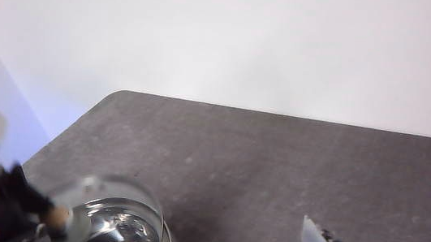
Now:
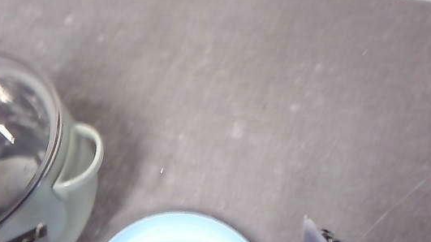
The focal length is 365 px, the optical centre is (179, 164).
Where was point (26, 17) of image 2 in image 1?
[158, 156]
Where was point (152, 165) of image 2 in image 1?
out of view
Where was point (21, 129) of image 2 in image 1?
out of view
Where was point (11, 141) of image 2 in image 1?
out of view
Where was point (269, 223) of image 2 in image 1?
out of view
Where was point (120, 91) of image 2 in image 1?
[223, 223]
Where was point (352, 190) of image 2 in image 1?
out of view
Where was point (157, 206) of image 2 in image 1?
out of view
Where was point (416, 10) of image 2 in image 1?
out of view
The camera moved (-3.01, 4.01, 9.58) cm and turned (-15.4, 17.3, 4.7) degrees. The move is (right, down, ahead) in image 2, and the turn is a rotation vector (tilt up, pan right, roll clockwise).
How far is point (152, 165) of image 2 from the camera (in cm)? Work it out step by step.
In image 1: out of view, so can't triangulate
Estimated depth ≈ 47.1 cm
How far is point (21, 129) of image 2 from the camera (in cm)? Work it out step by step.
In image 1: out of view, so can't triangulate
Estimated depth ≈ 43.8 cm
